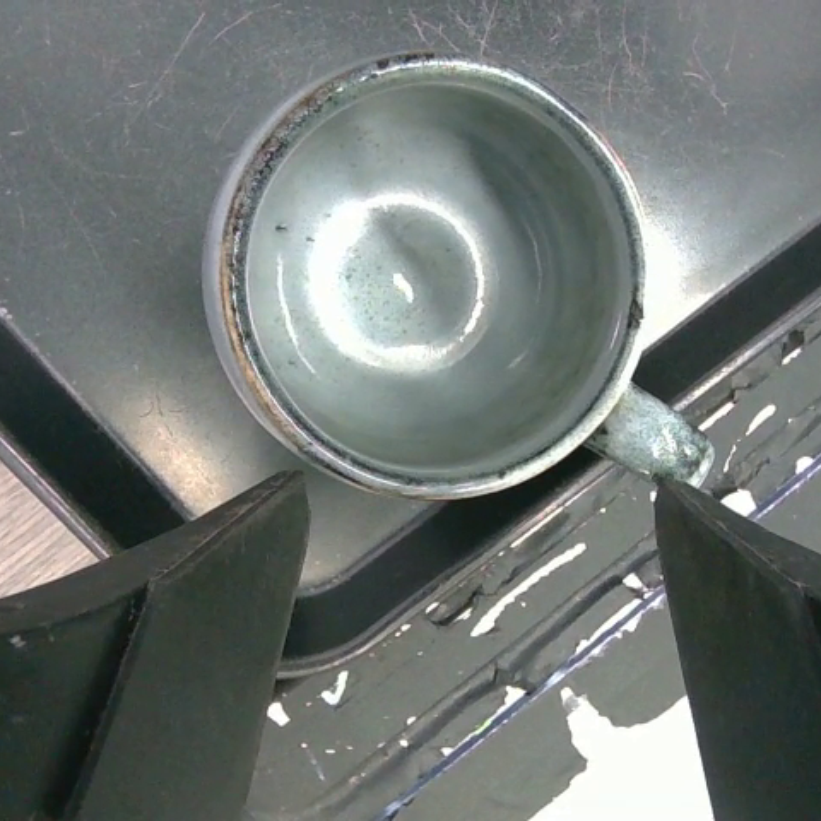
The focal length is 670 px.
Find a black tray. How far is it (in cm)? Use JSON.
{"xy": [784, 129], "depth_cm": 22.2}
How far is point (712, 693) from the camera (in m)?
0.11
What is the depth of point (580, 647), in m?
0.24
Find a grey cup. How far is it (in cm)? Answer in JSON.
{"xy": [426, 260], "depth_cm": 19.6}
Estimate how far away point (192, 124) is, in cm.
18.1
